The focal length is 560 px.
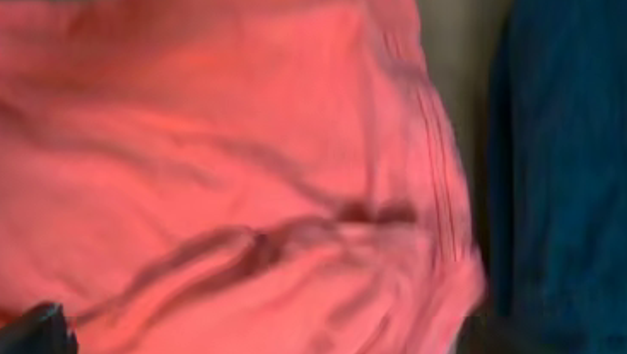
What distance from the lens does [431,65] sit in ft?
1.153

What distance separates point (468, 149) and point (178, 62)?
0.196 m

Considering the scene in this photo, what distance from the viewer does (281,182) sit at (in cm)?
34.6

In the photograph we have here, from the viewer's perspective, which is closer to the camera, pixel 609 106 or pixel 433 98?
pixel 609 106

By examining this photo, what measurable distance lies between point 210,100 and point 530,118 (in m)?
0.193

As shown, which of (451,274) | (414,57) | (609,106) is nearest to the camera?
(609,106)

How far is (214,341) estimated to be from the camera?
0.331m

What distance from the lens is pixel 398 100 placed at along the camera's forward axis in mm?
348

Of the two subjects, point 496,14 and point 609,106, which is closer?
point 609,106

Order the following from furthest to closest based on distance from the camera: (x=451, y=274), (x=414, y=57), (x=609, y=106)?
(x=414, y=57)
(x=451, y=274)
(x=609, y=106)

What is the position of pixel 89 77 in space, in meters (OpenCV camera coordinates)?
(-0.157, -0.069, 0.373)

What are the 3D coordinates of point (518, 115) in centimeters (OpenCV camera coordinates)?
(10.5, -3.2, 29.3)

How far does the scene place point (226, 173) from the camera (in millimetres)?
351

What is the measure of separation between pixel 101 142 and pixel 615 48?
1.002 feet

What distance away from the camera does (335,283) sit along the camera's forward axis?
1.088ft

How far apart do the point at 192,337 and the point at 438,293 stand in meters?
0.145

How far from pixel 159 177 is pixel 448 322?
0.637ft

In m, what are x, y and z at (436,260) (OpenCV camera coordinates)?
(0.070, 0.047, 0.331)

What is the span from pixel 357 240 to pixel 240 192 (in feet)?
0.255

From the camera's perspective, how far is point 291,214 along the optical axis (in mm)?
342

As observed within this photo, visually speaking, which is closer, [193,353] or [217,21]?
[193,353]

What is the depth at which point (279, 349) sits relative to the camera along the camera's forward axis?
32.7 centimetres

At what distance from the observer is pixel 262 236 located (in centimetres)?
34.2
